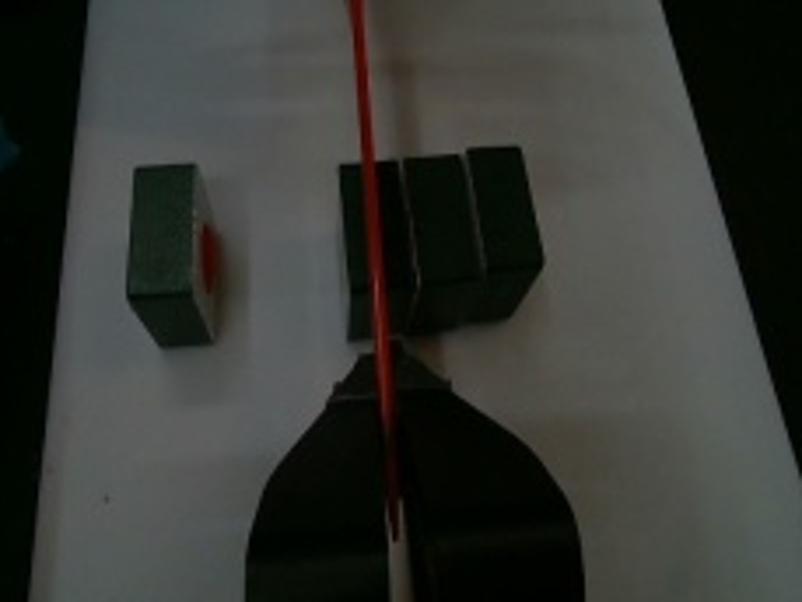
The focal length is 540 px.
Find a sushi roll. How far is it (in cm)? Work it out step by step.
Pixel: (450, 232)
Endpoints: (414, 245), (474, 243)
Size in pixels = sqrt((474 - 414)**2 + (245 - 243)**2) = 60 px
Actual size ~ 1.8 cm
Distance = focal length * actual size / size in pixels = 540 * 1.8 / 60 = 16.2 cm
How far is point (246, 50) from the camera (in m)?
0.225
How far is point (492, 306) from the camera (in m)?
0.180
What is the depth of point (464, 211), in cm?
16.6
